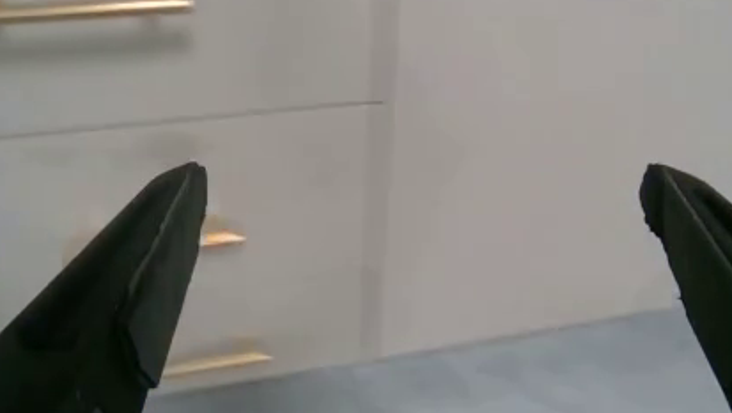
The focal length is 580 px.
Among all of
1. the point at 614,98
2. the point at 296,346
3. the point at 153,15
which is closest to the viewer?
the point at 153,15

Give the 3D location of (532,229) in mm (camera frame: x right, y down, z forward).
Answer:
(206, 28, 713)

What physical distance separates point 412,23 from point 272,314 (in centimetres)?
42.1

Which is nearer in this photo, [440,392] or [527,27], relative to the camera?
[527,27]

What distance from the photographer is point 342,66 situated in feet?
1.619

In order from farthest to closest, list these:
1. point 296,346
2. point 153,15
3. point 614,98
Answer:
point 296,346, point 614,98, point 153,15

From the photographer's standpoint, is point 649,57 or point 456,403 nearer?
point 649,57

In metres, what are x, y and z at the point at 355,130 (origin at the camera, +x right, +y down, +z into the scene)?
(-0.010, -0.073, 0.550)

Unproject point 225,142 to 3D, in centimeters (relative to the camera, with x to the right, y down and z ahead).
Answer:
(-12.5, -5.8, 52.4)

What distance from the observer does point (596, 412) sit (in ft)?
2.871

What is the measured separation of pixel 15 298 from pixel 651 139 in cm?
70.1

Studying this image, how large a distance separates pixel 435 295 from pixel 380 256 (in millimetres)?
125

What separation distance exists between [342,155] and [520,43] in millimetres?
195

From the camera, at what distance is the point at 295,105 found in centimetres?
51.2

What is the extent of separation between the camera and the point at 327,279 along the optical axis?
71.7cm

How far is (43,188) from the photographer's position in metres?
0.512

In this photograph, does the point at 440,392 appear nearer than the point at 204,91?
No

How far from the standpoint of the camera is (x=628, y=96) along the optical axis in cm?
58.9

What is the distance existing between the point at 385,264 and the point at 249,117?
0.286m

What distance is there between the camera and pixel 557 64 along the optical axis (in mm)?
540

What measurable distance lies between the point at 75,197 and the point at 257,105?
0.186m

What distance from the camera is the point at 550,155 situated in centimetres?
62.7

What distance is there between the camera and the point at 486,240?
2.343 feet
